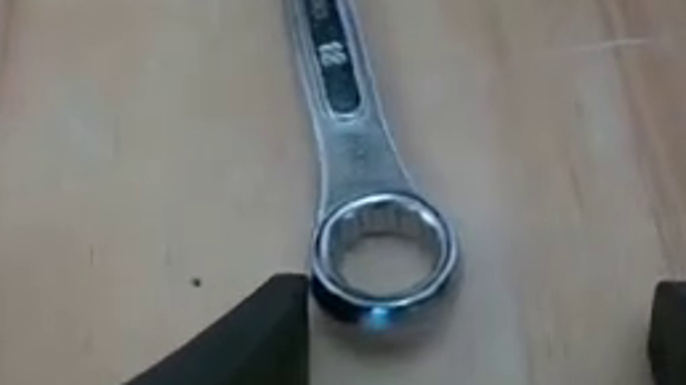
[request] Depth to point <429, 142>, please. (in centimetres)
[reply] 12.5 centimetres
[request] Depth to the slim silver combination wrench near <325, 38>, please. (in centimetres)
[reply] 13.1 centimetres
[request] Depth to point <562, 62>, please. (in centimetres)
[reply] 13.1 centimetres
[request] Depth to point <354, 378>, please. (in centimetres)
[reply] 10.9 centimetres
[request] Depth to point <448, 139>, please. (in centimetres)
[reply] 12.5 centimetres
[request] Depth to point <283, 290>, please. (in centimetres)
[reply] 10.2 centimetres
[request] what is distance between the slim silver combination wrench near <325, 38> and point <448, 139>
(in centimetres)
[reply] 2.4 centimetres
